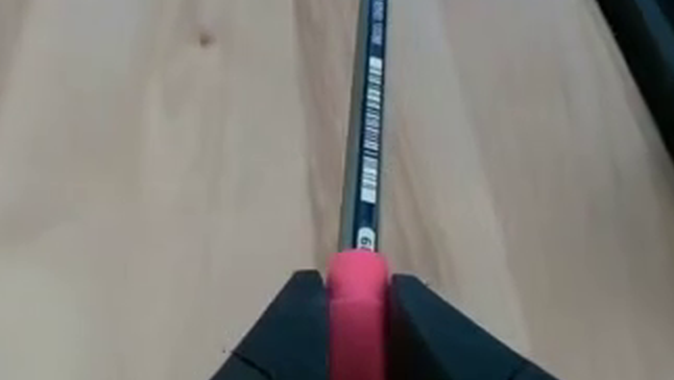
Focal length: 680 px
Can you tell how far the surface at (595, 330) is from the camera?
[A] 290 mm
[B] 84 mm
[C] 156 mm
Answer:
[C]
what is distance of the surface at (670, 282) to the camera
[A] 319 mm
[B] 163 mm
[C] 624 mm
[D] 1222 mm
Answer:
[B]
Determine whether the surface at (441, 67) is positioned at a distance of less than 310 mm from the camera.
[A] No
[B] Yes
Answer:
[B]
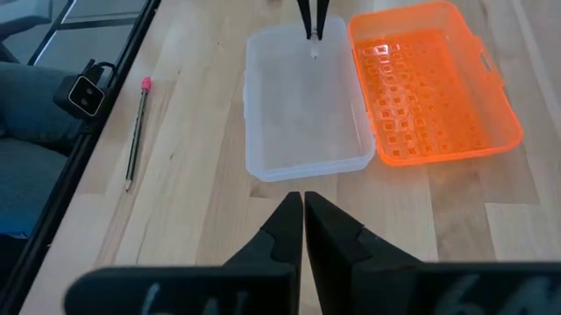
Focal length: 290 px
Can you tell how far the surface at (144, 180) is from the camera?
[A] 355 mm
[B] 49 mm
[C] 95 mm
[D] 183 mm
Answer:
[A]
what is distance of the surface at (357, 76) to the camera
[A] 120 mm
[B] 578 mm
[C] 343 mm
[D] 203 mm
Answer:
[C]
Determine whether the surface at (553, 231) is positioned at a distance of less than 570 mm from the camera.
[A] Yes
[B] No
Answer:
[A]
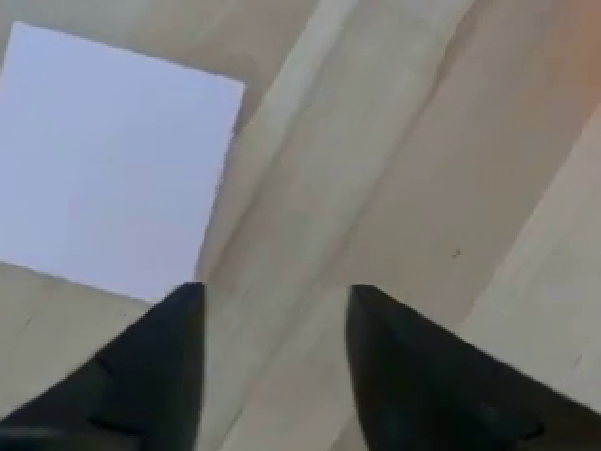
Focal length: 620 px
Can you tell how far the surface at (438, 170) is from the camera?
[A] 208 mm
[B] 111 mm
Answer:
[A]
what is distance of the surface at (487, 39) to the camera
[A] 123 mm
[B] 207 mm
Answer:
[B]
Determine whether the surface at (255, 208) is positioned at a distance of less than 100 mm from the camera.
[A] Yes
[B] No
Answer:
[B]
